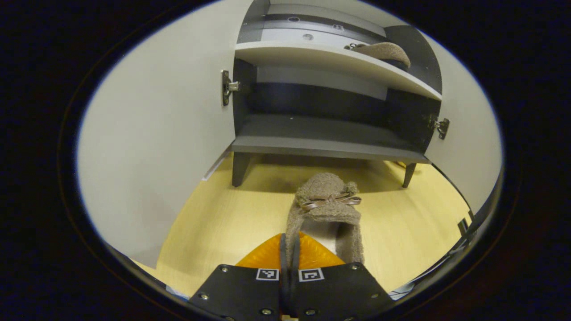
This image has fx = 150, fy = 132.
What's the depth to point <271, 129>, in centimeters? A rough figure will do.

30 centimeters

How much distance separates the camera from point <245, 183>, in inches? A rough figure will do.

13 inches

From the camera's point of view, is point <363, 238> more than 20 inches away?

no

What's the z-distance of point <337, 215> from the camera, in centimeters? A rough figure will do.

14 centimeters

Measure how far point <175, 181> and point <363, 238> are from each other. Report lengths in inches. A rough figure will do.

12 inches

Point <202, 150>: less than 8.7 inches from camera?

yes

